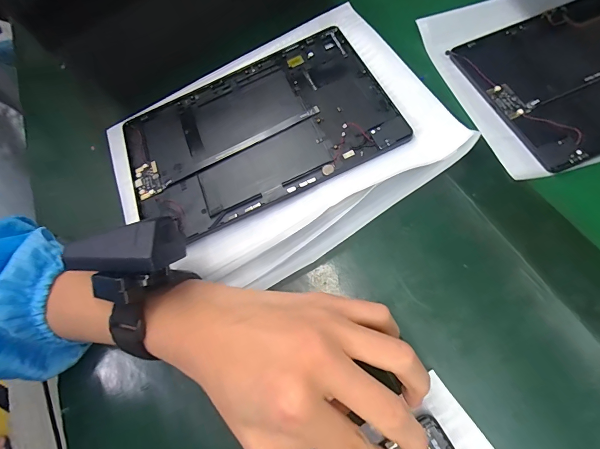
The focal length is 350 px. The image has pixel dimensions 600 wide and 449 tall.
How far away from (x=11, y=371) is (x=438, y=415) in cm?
29.2

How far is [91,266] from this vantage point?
0.217 meters

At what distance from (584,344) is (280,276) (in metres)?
0.201

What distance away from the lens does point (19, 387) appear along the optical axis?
1037 millimetres

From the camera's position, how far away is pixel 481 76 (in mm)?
312

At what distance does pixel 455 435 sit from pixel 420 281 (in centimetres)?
9.6

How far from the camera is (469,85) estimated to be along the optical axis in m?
0.311

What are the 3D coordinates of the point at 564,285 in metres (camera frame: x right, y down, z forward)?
(0.176, 0.040, 0.231)

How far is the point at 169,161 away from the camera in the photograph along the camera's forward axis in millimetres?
323

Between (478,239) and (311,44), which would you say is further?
(311,44)

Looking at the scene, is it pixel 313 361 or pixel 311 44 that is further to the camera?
pixel 311 44

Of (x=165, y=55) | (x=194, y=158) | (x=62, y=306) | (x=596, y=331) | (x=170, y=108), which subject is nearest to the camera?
(x=596, y=331)

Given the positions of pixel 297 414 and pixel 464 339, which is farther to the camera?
pixel 464 339

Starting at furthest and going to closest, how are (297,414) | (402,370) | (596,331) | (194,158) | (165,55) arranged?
(165,55) → (194,158) → (596,331) → (402,370) → (297,414)

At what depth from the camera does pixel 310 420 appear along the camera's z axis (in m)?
0.167

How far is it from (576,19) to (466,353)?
12.88 inches

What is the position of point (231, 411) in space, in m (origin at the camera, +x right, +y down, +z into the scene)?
(-0.037, 0.101, 0.194)

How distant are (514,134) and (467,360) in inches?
7.29

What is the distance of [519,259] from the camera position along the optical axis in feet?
0.805

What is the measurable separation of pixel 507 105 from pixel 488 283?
15.9 centimetres

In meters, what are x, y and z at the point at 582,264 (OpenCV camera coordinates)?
(0.188, 0.026, 0.230)

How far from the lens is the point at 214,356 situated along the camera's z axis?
7.89 inches

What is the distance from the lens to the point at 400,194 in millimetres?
264
